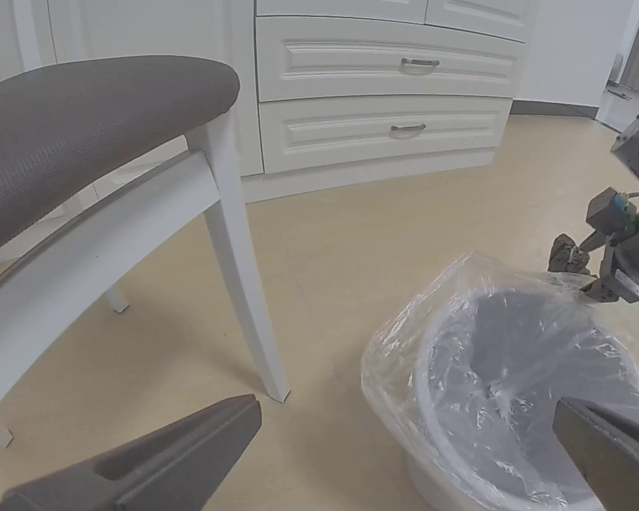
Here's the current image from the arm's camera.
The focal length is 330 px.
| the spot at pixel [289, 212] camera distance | 32.8 inches |
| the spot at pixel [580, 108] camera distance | 65.4 inches |
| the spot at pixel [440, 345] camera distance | 11.0 inches |
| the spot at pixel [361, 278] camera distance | 25.8 inches |
